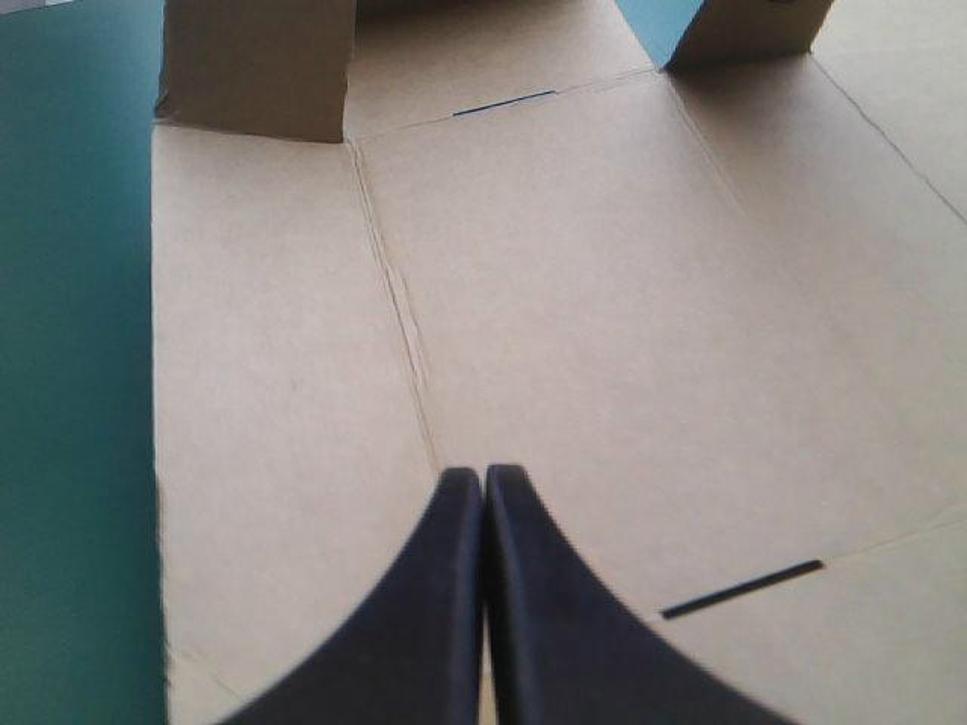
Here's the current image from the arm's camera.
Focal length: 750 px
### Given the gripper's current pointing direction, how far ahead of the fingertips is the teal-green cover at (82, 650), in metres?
Looks like 0.10 metres.

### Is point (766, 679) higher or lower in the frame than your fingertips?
In the frame, point (766, 679) appears lower than the fingertips.

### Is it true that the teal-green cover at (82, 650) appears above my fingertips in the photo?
No.

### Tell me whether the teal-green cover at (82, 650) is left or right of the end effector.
Left for the teal-green cover at (82, 650).

